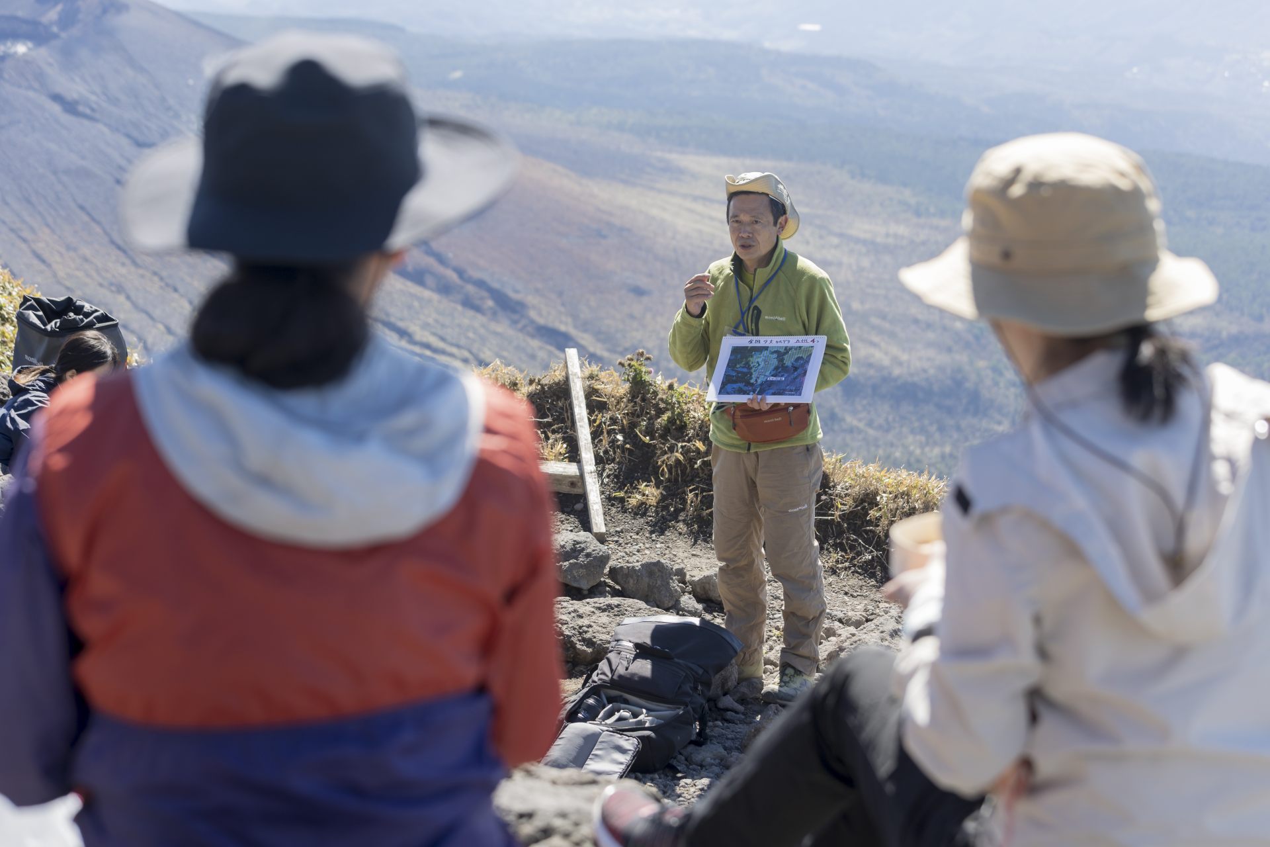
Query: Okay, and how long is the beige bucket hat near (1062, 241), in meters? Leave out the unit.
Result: 0.30
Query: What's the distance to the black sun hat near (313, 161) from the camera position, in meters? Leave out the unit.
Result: 1.43
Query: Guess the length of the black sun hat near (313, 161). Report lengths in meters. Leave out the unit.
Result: 0.34
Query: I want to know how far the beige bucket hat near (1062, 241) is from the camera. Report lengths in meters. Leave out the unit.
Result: 1.55
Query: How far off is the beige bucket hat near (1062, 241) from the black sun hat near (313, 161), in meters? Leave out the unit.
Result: 0.71
